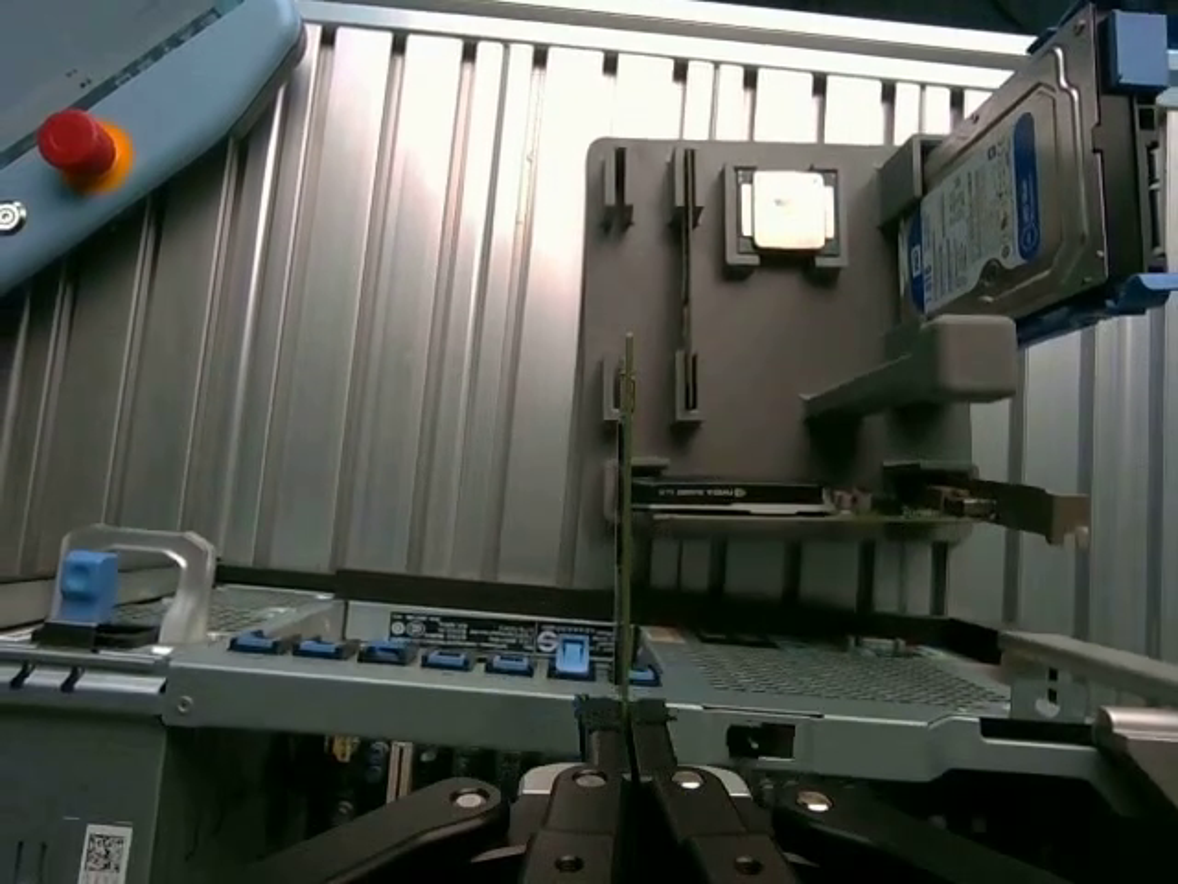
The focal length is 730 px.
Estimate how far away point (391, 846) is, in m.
0.087
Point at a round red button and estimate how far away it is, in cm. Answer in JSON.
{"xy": [76, 146], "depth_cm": 32.9}
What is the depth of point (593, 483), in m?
0.379
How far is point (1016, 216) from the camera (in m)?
0.286
